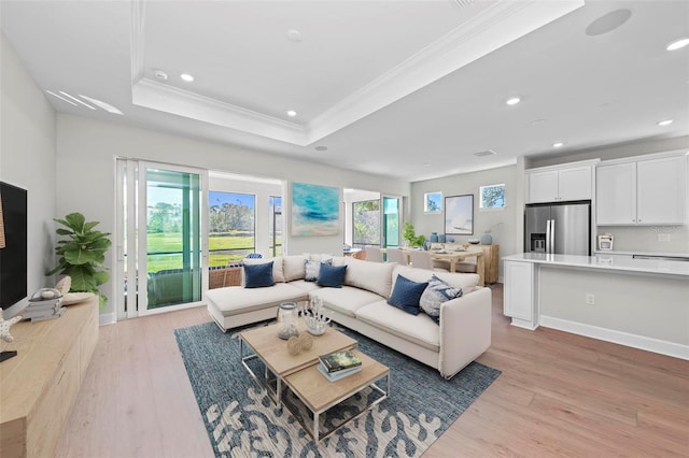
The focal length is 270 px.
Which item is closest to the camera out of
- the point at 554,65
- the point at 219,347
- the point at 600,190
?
the point at 554,65

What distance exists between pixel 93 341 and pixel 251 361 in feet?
5.06

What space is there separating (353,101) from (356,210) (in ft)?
19.8

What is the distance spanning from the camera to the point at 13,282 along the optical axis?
2082 mm

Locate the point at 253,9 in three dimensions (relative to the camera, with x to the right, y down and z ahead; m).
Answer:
(-0.68, -1.65, 1.98)

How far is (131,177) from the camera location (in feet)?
12.2

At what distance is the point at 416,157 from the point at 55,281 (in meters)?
5.73

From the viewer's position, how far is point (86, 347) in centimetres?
229

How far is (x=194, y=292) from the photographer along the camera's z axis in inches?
167

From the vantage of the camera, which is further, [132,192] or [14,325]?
[132,192]

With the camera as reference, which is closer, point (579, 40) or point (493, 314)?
point (579, 40)

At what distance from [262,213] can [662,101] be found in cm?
725

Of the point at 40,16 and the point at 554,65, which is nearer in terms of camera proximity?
the point at 40,16

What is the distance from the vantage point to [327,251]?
5.98m

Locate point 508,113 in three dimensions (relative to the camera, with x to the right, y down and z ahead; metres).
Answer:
(2.02, -1.42, 3.26)

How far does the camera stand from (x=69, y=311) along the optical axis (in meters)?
2.37

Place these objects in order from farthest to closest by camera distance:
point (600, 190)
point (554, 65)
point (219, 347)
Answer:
point (600, 190), point (219, 347), point (554, 65)

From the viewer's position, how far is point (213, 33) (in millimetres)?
2229

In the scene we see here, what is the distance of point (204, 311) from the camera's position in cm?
403

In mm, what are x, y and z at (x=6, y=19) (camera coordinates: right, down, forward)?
(-2377, -1475, 1868)

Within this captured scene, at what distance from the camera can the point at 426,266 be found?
15.1 feet

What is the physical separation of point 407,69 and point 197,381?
346 centimetres

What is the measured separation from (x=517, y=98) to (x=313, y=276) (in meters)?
3.45
